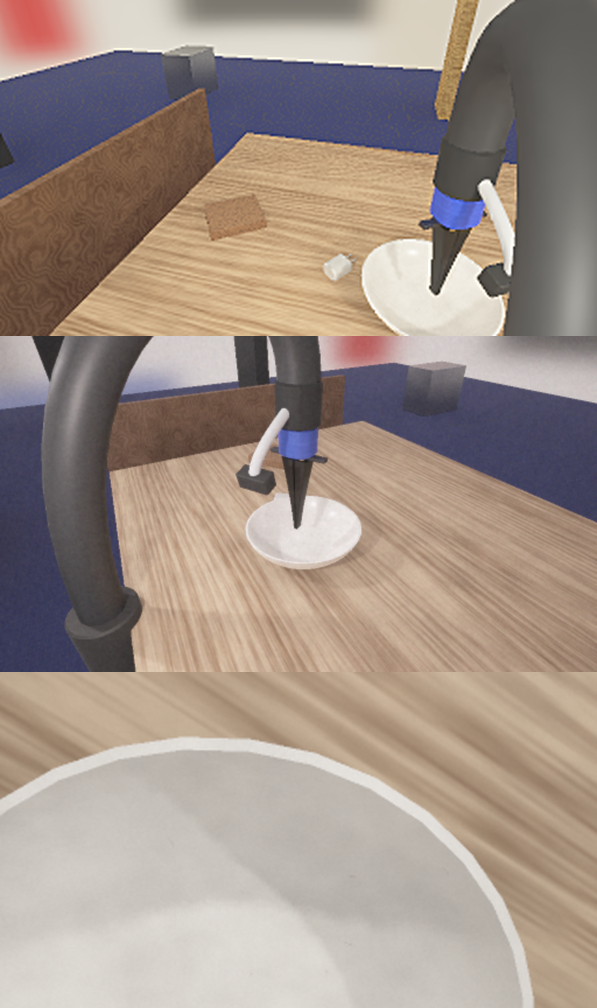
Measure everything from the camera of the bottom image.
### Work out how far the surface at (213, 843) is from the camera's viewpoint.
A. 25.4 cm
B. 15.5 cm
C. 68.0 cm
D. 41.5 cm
B

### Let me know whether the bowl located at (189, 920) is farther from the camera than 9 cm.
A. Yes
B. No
A

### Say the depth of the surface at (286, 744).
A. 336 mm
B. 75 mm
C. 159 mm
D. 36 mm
C

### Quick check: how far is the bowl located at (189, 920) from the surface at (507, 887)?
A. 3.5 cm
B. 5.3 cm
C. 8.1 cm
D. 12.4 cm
D

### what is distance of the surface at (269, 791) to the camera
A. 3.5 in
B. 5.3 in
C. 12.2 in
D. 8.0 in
B

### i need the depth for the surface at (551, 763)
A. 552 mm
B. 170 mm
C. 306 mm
B

